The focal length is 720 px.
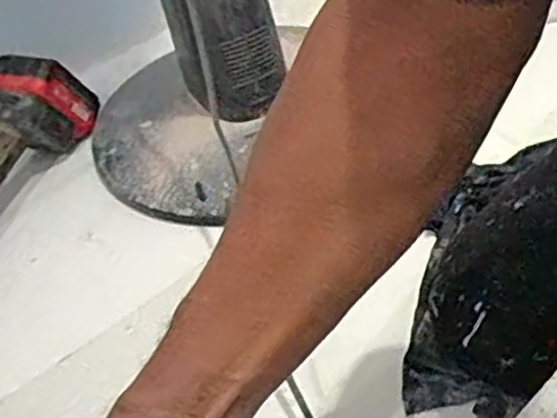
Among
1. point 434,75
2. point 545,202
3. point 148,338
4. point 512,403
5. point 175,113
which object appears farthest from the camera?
point 175,113

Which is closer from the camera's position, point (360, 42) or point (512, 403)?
point (360, 42)

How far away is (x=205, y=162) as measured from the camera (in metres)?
0.858

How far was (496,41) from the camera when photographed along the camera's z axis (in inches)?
12.94

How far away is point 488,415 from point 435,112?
35.3cm

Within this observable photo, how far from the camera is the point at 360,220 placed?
35.5cm

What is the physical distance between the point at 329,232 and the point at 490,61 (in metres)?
0.113

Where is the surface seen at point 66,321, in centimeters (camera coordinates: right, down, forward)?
(-20.8, 11.5, 77.2)

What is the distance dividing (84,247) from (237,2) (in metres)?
0.316

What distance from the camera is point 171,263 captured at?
2.650 ft

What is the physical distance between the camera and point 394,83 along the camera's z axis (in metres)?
0.336

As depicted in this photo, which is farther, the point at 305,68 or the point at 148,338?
the point at 148,338

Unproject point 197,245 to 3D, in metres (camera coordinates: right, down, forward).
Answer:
(-0.084, 0.041, 0.810)

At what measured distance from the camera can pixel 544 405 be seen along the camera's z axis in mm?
452

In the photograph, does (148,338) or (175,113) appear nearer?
(148,338)

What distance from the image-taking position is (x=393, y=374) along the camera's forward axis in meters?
0.639

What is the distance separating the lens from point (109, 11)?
4.200 ft

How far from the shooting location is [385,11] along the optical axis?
1.087 ft

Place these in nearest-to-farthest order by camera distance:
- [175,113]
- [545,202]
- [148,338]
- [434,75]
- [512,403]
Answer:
[434,75]
[545,202]
[512,403]
[148,338]
[175,113]

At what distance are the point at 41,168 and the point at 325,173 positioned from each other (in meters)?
0.679

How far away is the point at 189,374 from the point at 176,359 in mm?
10

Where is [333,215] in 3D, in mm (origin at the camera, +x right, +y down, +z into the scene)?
(28, 3, 353)

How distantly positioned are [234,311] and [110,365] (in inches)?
15.91
